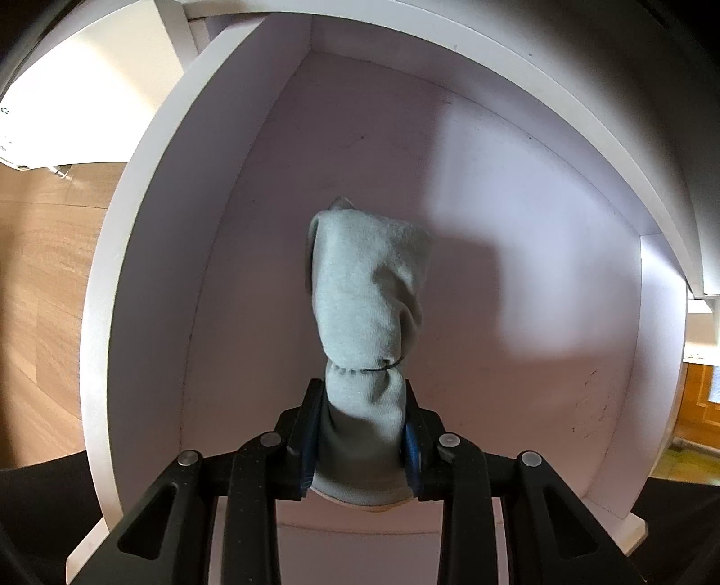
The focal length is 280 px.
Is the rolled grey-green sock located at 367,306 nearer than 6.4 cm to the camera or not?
no

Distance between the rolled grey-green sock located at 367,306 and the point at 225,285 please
7.1 cm

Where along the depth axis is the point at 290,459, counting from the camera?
6.4 cm

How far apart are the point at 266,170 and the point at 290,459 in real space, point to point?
12.4 cm

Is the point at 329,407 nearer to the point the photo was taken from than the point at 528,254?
yes

